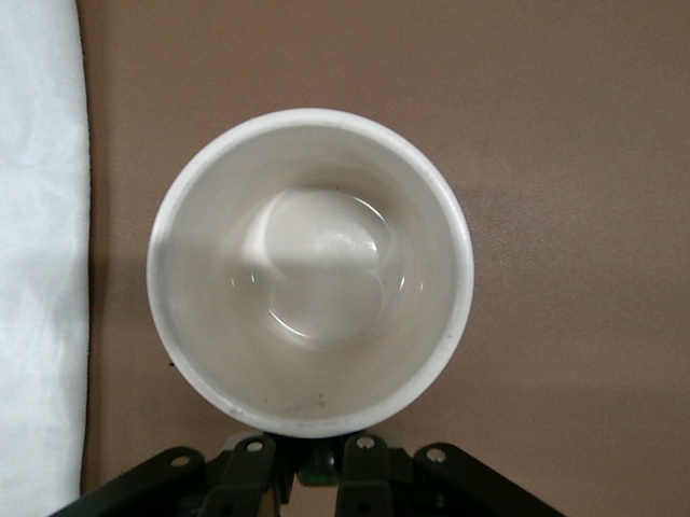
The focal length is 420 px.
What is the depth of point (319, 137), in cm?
12.8
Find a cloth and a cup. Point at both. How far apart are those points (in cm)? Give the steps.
Cloth: at (44, 129), depth: about 20.9 cm
Cup: at (309, 268), depth: about 19.0 cm
Gap across the image: about 15.3 cm
Depth gap = 20.9 - 19.0 = 1.9 cm
Distance = sqrt(gap across the image^2 + depth gap^2) = sqrt(15.3^2 + 1.9^2) = 15.4 cm
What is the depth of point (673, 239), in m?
0.198
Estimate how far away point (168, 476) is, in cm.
10.3
